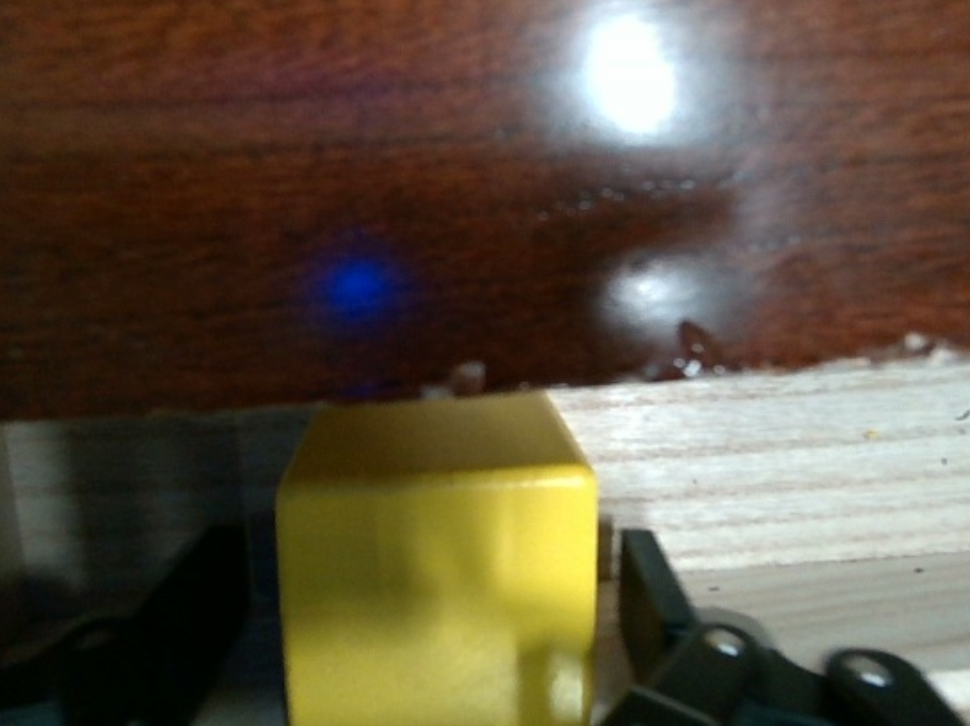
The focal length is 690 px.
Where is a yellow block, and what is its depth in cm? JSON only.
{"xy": [437, 520], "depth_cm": 9.9}
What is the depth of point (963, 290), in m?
0.064
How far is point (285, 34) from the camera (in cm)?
5.7
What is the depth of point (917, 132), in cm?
6.2
